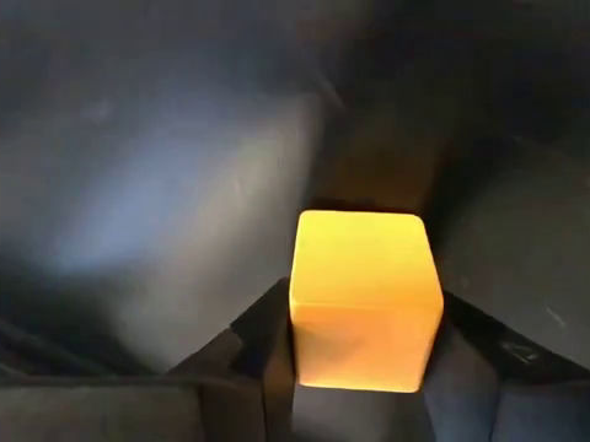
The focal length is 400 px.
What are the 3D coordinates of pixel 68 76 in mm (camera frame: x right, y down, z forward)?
(-46, -30, 84)

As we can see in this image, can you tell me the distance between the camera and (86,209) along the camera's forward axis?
10.7 cm

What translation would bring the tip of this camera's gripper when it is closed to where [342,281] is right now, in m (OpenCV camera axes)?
(-0.007, -0.008, -0.029)

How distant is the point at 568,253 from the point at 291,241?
6.7cm

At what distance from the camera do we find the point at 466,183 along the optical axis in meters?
0.084

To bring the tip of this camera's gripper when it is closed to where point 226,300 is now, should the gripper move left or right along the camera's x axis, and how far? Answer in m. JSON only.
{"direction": "left", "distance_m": 0.037}

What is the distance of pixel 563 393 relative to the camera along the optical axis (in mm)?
45

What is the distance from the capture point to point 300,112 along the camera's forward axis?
8.0 cm

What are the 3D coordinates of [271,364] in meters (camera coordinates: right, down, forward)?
(-0.004, 0.024, 0.066)

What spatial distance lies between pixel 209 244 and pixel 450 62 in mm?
72

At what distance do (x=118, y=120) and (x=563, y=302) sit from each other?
4.65 inches

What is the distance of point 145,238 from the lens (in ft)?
0.361

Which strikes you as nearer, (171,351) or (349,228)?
(349,228)

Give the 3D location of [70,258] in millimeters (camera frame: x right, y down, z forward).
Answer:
(-66, 11, 120)

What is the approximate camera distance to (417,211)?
9.1cm

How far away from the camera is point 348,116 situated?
7.9cm

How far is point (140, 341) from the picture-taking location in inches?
5.64

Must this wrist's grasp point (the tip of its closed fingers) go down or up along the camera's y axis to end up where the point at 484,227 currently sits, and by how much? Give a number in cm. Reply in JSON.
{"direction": "up", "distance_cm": 1.9}

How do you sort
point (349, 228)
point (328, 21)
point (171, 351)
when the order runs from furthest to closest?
point (171, 351)
point (349, 228)
point (328, 21)

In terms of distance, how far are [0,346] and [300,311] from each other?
0.454ft

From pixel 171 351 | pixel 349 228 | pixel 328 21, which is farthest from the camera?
pixel 171 351

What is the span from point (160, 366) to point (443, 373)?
0.363 feet

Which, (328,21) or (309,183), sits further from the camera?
(309,183)

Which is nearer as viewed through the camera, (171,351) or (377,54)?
(377,54)

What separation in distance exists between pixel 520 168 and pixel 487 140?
0.010 meters

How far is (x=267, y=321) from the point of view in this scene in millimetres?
78

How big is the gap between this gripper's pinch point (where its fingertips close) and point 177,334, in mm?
66
